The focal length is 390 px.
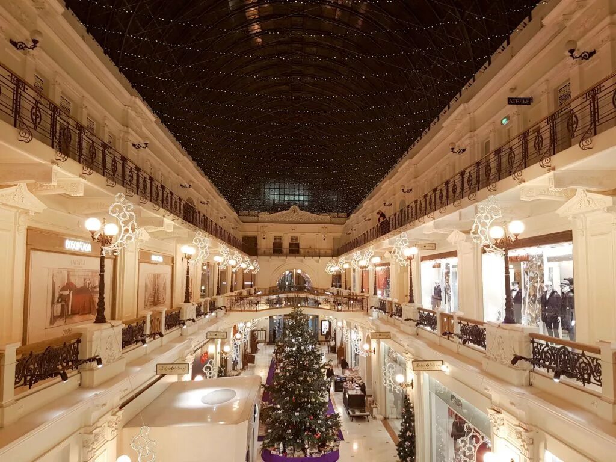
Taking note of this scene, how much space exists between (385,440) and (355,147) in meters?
18.1

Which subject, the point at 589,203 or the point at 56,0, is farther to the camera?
the point at 56,0

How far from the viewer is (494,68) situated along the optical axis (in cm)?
1195

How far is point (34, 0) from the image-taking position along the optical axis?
821 centimetres

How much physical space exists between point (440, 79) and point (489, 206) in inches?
394

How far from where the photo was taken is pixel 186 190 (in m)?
23.2

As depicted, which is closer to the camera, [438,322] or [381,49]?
[438,322]

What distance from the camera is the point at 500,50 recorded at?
12.0m

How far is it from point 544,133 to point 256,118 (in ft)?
65.9

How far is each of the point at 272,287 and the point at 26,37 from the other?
119 feet

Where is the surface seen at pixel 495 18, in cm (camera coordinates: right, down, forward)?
(567, -639, 1189)

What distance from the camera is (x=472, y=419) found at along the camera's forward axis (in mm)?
8594

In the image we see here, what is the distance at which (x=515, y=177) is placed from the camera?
7703mm

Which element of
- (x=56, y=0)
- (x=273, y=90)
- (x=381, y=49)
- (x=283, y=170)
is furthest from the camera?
(x=283, y=170)

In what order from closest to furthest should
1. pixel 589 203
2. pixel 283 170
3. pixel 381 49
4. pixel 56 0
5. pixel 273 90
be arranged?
pixel 589 203
pixel 56 0
pixel 381 49
pixel 273 90
pixel 283 170

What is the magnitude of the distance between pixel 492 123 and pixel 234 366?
783 inches

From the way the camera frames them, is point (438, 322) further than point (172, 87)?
No

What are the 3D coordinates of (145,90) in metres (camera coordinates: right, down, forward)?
(-6.68, -5.79, 16.25)

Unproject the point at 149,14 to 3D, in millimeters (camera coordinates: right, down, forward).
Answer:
(-5546, -7567, 13797)

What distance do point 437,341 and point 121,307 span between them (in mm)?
9636

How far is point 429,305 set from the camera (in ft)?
57.1

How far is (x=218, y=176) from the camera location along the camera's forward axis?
31422 millimetres

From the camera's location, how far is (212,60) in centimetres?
1908
